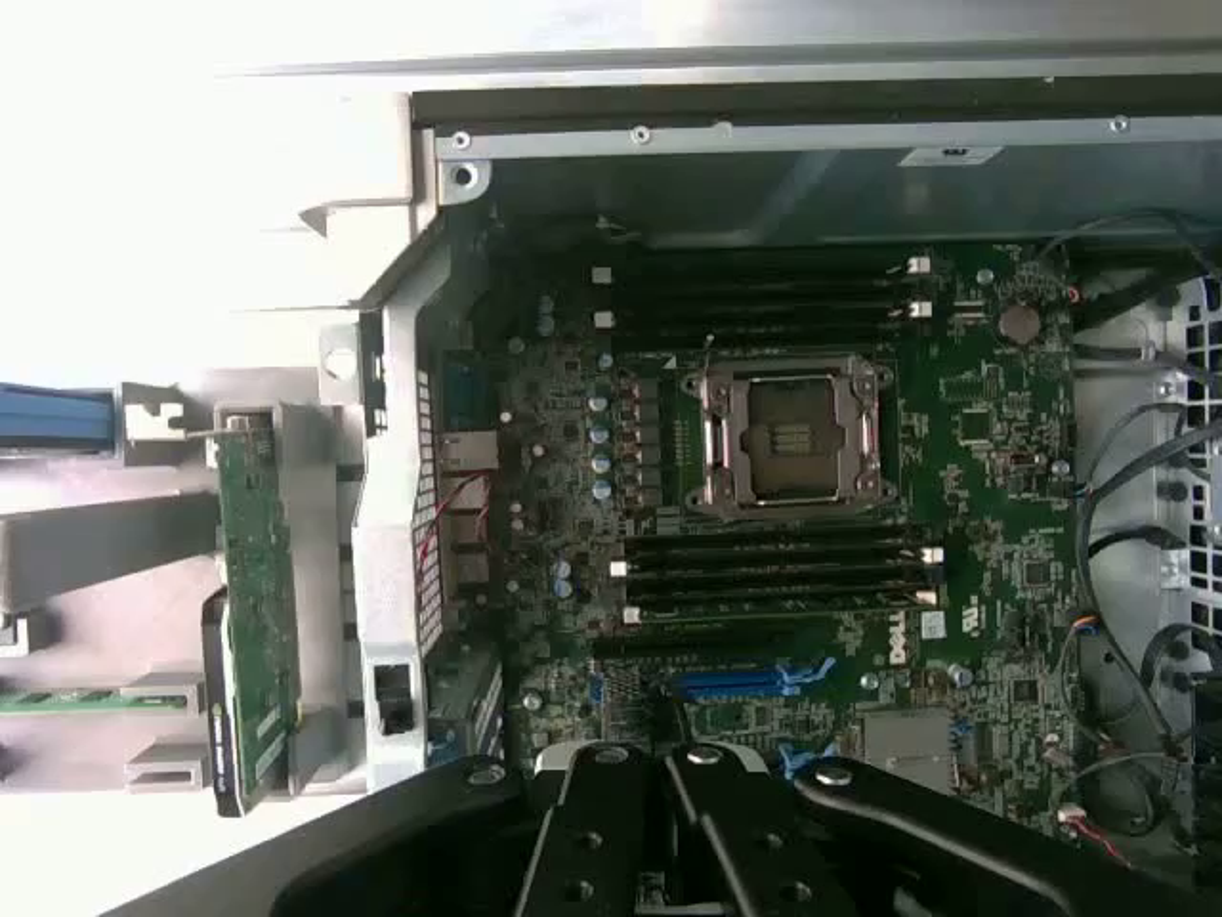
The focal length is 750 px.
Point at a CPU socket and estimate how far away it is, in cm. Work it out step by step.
Location: (791, 425)
Opposite edges: (704, 442), (878, 433)
Apparent span = √((878 − 704)² + (442 − 433)²) = 174 px
Real span ≈ 8.3 cm
Depth = focal length × real span ÷ apparent span = 750 × 8.3 ÷ 174 = 35.8 cm
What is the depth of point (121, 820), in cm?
37.5
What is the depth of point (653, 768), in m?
0.11
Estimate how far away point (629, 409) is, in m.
0.36
